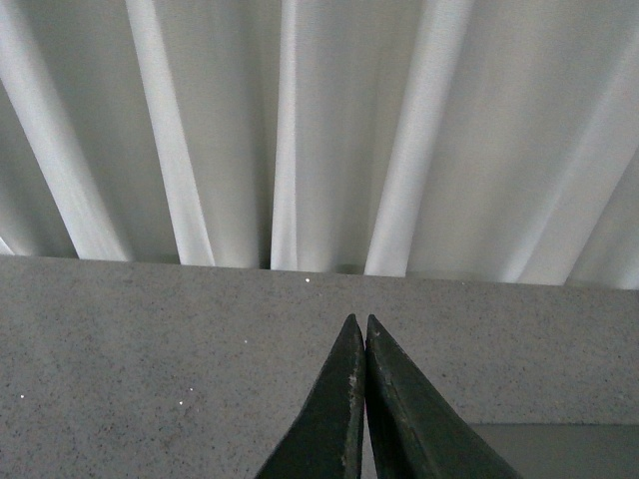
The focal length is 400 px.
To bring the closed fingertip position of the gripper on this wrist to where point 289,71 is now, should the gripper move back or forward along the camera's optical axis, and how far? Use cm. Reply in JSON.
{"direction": "forward", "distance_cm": 27.3}

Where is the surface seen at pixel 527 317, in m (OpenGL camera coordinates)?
(0.261, -0.090, -0.495)

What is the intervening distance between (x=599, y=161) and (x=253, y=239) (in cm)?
41.7

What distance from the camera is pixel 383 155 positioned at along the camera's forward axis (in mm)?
473

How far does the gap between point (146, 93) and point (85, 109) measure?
3.65 inches

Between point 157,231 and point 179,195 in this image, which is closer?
point 179,195

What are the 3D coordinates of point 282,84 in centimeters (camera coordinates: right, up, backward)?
(-3.6, 15.7, -38.7)

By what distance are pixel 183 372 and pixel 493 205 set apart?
432 mm

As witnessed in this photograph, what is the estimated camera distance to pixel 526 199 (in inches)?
19.55

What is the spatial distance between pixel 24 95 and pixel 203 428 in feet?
1.235

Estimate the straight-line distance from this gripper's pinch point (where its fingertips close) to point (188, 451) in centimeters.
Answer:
30.6

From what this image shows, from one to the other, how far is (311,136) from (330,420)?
388mm

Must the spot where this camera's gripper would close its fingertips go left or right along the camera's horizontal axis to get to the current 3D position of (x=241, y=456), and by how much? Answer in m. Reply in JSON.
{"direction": "left", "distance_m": 0.075}

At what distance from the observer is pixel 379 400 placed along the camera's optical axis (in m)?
0.077

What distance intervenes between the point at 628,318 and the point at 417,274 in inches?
10.55

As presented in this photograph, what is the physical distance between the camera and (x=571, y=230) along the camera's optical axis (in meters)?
0.495

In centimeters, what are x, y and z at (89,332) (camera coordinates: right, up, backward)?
(-25.6, -9.7, -43.9)

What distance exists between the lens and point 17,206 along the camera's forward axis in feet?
1.728

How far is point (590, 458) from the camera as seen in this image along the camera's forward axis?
1.135ft

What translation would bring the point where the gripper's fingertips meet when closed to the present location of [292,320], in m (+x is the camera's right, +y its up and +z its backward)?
(-0.041, -0.067, -0.369)

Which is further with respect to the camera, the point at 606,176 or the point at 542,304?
the point at 542,304

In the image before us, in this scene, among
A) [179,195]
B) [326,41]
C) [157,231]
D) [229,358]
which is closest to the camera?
[326,41]

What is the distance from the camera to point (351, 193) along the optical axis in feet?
1.694

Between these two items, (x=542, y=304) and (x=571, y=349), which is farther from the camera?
(x=542, y=304)

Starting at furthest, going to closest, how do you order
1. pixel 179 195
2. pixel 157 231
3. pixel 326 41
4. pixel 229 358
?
1. pixel 157 231
2. pixel 179 195
3. pixel 229 358
4. pixel 326 41

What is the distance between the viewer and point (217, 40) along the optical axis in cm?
37.6

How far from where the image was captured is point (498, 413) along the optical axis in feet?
1.255
